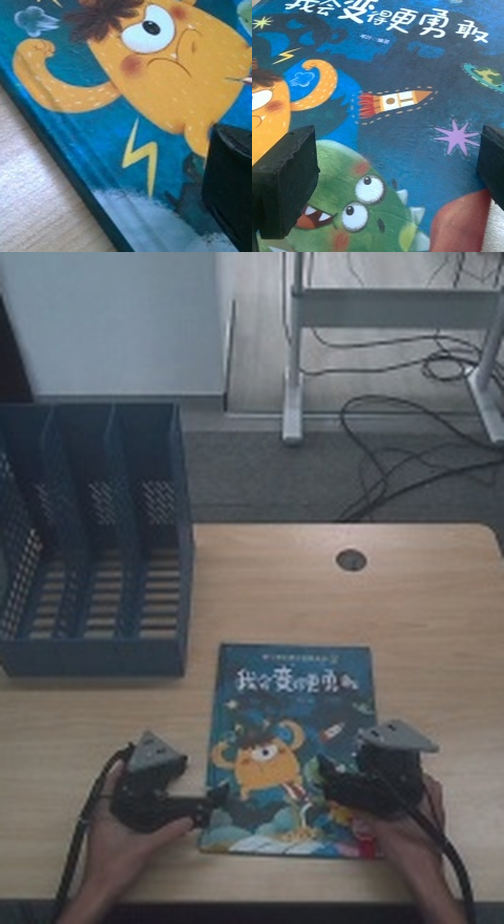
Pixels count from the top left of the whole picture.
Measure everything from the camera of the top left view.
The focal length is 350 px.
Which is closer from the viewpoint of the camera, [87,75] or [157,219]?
[157,219]

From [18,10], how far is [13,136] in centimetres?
5.3

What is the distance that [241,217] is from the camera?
0.293 ft

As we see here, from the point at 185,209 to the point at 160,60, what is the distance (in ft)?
0.209

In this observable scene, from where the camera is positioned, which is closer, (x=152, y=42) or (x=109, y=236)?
(x=109, y=236)

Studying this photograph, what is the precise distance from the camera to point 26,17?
5.29 inches

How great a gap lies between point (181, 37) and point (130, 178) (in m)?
0.078

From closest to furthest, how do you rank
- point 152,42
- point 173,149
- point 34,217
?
point 34,217 → point 173,149 → point 152,42

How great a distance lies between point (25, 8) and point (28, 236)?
89 millimetres

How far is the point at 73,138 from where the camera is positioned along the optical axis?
0.114 meters

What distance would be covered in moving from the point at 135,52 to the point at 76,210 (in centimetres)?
7.1

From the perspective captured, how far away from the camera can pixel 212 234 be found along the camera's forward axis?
114mm

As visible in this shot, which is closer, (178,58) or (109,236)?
(109,236)

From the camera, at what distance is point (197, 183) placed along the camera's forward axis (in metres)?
0.124

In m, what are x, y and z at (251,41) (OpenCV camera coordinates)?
(0.058, -0.040, 0.183)

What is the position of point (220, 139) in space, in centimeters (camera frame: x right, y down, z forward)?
(2.4, 0.4, 9.7)

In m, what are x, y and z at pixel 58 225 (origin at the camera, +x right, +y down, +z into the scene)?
(-0.020, 0.030, 0.103)

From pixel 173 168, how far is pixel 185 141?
0.52 inches

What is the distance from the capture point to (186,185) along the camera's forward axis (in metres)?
0.122

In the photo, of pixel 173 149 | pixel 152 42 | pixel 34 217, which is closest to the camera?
pixel 34 217

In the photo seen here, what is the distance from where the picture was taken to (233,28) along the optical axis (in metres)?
0.183

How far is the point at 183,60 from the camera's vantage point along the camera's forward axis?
0.156 metres

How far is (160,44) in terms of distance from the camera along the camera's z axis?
156 mm
